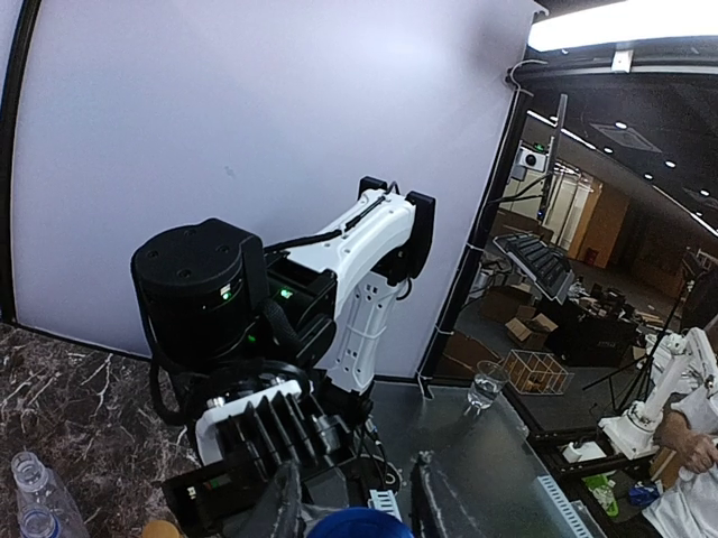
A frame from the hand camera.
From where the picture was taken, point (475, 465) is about 662 mm away.
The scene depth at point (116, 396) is 571 mm.
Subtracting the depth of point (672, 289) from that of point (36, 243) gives -3020 mm.
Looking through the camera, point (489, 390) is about 852 mm away.
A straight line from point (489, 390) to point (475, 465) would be 230 mm long.
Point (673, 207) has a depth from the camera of 3582 mm.
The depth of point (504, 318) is 3517 mm.
